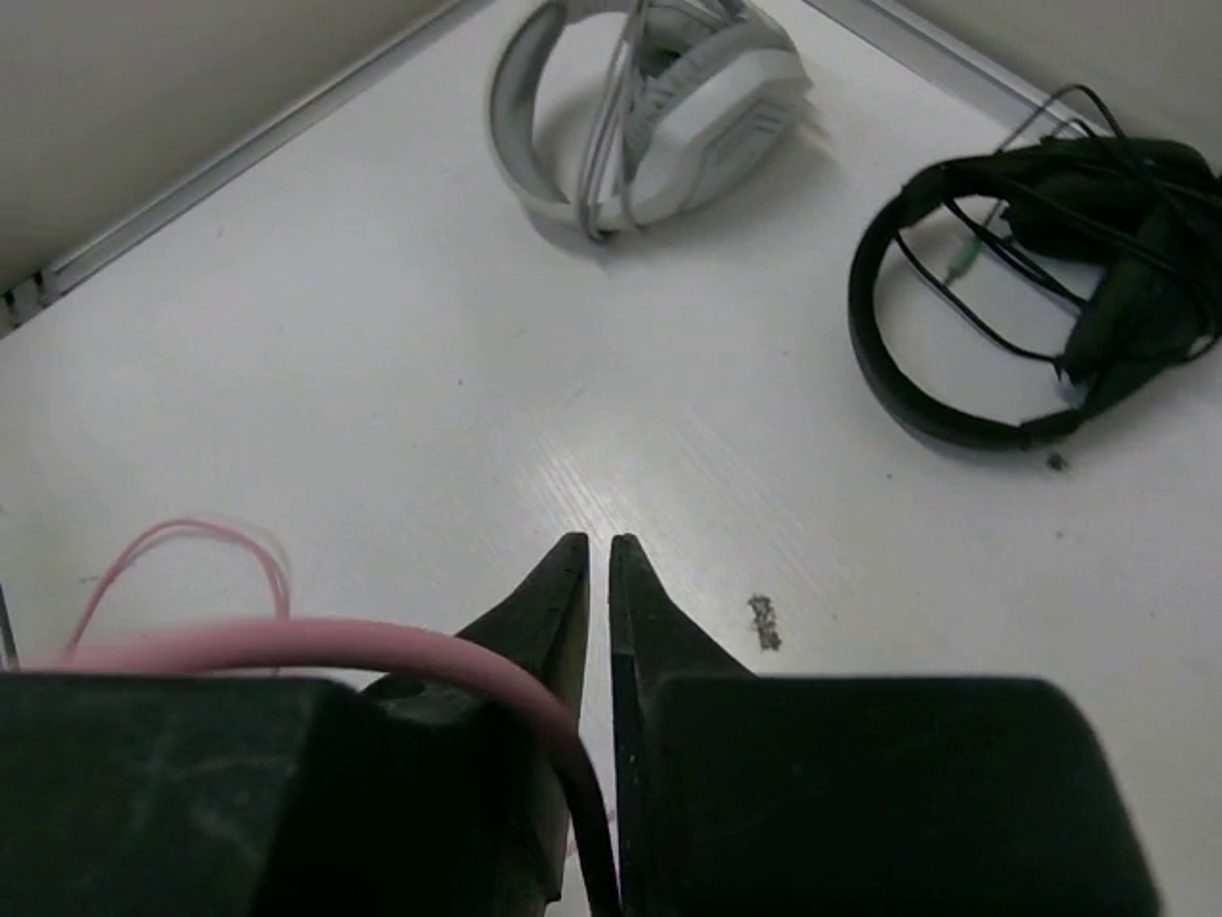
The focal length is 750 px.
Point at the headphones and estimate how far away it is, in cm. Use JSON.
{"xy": [715, 75], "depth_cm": 40.2}
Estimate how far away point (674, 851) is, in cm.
2.9
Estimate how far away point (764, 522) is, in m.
0.40
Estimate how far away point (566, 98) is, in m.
0.56
